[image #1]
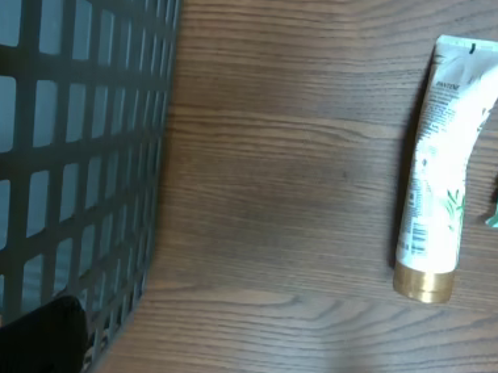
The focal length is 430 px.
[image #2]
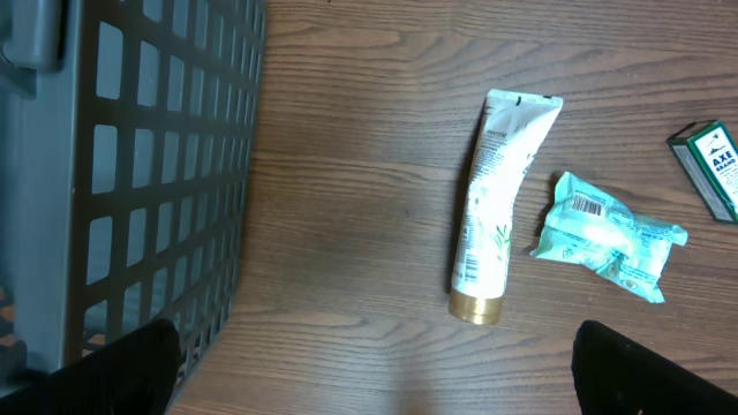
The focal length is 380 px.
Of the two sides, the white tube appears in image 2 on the right.
